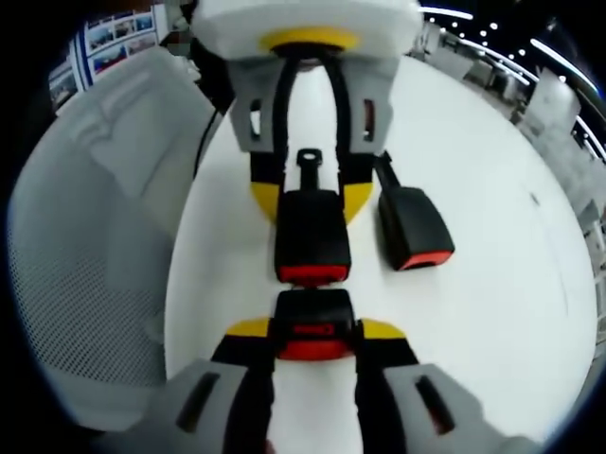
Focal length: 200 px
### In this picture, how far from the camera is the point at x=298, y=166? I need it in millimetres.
206 mm

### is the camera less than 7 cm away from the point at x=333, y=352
no

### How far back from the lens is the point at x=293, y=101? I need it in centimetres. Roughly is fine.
30 cm

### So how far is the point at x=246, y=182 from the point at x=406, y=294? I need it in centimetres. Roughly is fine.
18 cm

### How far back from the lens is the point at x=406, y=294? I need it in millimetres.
140 mm

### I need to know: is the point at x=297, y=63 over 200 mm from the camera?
no

